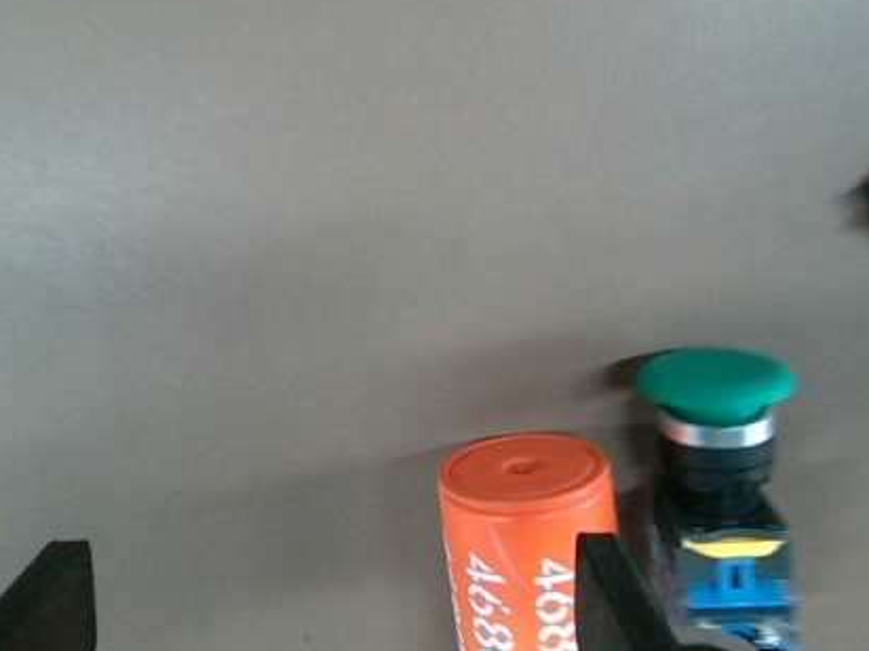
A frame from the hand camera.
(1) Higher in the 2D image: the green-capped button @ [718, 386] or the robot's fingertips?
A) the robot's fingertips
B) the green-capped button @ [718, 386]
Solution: B
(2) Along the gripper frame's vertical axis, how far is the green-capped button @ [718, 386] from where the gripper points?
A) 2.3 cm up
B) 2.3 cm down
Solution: A
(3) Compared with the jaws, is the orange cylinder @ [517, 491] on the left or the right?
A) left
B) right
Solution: B
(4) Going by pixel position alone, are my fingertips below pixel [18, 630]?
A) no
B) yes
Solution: A
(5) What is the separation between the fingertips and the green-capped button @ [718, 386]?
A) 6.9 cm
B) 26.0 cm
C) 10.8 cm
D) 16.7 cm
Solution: C
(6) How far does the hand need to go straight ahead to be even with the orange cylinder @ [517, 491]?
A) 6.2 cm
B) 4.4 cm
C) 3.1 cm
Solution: B
